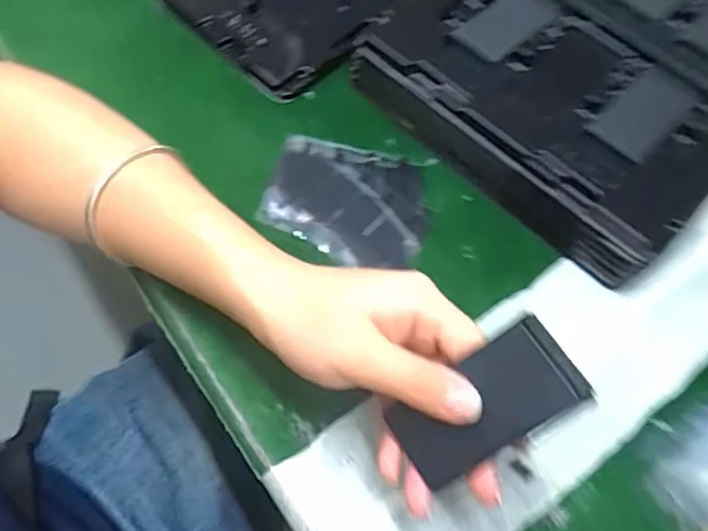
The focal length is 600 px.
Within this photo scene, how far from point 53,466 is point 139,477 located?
0.069 metres

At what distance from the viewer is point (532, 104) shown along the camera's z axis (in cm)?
36.6

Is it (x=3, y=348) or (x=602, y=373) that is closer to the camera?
(x=602, y=373)

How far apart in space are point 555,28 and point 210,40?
0.774ft

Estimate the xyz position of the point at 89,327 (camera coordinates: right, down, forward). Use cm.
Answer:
(-36.3, 8.3, 81.5)

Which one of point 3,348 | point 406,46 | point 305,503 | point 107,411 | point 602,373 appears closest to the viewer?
point 305,503

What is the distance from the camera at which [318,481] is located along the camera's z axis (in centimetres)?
30.2

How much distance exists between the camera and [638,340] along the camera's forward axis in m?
0.350

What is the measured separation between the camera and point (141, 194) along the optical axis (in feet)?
0.943

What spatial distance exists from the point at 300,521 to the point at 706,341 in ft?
0.802

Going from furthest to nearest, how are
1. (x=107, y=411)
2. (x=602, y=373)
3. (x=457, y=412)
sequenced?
(x=107, y=411), (x=602, y=373), (x=457, y=412)

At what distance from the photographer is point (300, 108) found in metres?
0.405

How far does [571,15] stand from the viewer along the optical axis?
0.407 metres

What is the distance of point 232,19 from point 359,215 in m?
0.176

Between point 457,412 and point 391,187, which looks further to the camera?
point 391,187

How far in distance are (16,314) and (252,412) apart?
60.7 centimetres

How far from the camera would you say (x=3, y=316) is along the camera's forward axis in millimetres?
777

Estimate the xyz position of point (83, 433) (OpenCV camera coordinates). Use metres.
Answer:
(-0.223, 0.137, 0.496)

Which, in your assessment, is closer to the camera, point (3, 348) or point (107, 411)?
point (107, 411)

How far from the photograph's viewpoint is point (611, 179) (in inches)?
13.32

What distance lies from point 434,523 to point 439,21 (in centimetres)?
30.0

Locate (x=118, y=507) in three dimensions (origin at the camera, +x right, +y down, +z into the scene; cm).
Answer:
(-17.9, 18.2, 46.0)

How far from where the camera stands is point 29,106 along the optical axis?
0.299 metres
